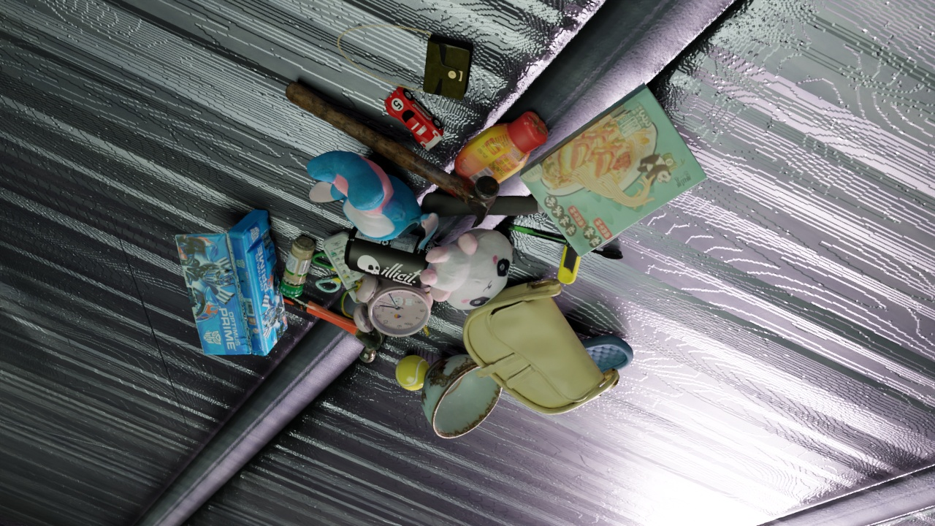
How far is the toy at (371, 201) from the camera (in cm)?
96.5
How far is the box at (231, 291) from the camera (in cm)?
114.0
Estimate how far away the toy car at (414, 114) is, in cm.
92.7
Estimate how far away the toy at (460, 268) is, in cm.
100.3
